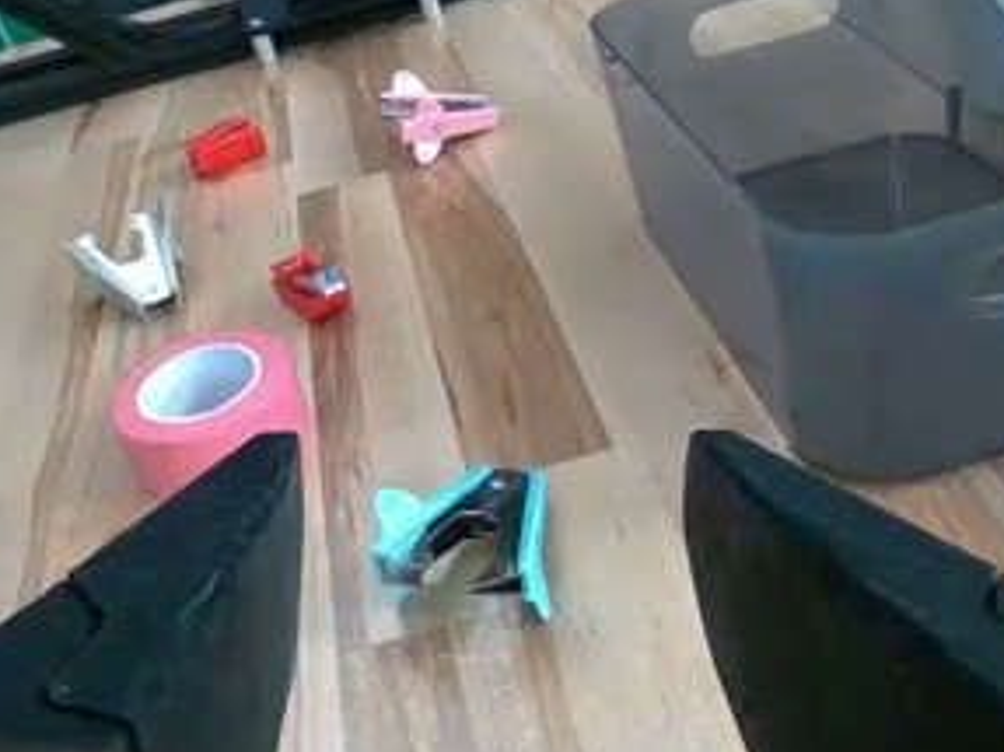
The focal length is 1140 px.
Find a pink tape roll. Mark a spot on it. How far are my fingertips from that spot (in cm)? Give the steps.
Where the fingertips would meet: pixel (514, 473), depth: about 10.9 cm
Pink tape roll: pixel (215, 396), depth: about 38.5 cm
Ahead = object depth - fingertip depth = 38.5 - 10.9 = 27.6 cm
Right of the fingertips: about -7.5 cm
Down from the fingertips: about 2.1 cm
Straight-line distance = sqrt(ahead^2 + right^2 + down^2) = sqrt(27.6^2 + (-7.5)^2 + 2.1^2) = 28.7 cm
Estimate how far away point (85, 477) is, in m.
0.387
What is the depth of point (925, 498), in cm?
29.0
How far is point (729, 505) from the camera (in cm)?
9.3
